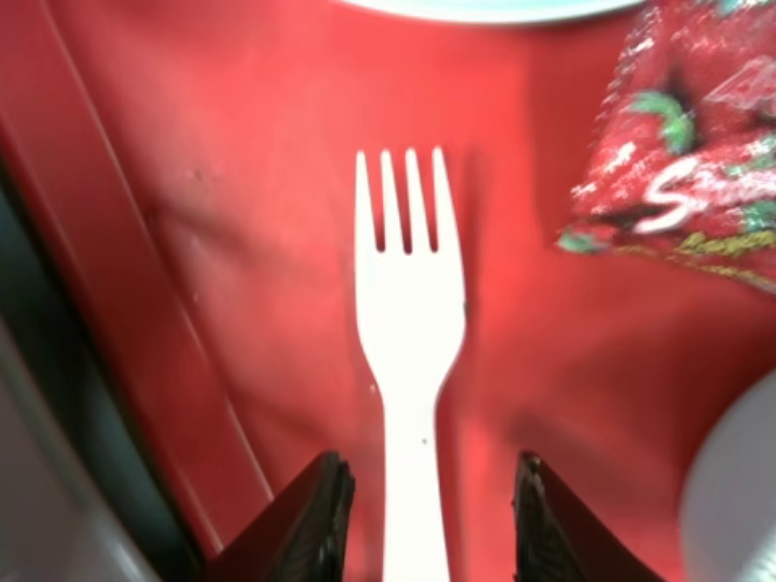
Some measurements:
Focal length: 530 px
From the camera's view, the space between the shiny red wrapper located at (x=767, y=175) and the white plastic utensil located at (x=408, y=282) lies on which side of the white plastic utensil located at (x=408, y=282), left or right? right
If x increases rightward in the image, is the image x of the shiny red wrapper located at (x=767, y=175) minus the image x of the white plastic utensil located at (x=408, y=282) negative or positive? positive
